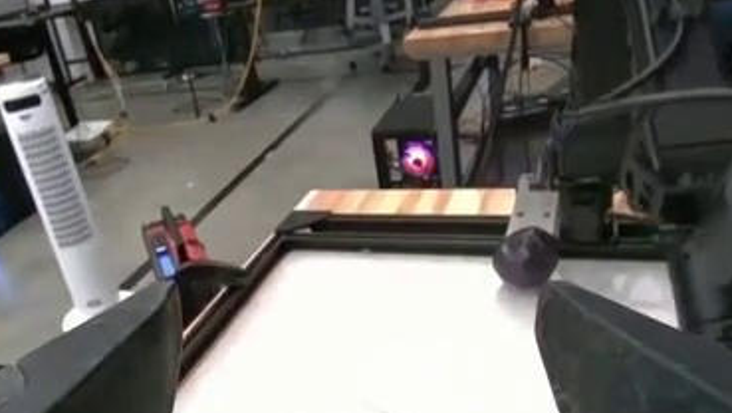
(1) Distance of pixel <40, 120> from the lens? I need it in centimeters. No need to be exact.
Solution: about 203 cm
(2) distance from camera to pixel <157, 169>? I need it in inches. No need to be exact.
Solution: about 151 in
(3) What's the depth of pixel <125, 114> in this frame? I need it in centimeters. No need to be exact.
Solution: about 502 cm
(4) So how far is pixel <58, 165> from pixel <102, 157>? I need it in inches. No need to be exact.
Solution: about 87 in
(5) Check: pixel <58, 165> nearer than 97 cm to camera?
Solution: no
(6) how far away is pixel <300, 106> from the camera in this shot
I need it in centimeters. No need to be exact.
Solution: about 461 cm
